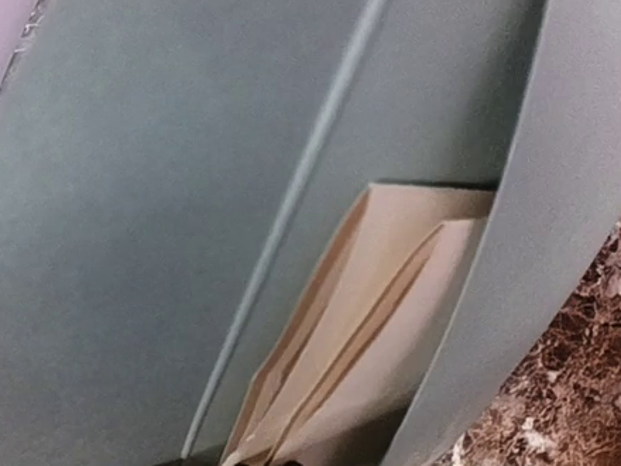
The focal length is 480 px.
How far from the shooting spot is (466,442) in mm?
207

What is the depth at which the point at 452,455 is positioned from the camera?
20.8 cm

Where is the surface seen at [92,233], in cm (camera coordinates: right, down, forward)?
(-2.1, 0.0, 4.4)

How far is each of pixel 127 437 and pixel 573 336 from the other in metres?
0.202

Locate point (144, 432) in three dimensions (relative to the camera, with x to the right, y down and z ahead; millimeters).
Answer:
(-26, 32, 70)

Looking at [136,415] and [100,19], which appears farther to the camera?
[136,415]

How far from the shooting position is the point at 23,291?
0.043 m

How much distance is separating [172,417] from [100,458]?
0.015m

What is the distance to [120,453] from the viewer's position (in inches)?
2.80

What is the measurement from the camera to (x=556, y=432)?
0.627 ft

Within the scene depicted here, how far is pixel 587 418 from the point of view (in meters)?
0.187

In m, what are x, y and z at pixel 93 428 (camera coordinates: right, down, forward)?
(-0.032, 0.029, 0.063)

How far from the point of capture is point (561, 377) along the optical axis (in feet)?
0.649

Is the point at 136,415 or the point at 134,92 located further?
the point at 136,415

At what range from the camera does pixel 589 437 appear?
0.184 metres

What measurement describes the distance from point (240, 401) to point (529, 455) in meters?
0.183

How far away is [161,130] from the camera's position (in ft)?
0.137

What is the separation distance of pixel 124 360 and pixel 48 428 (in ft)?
0.057

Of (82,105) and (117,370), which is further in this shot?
(117,370)
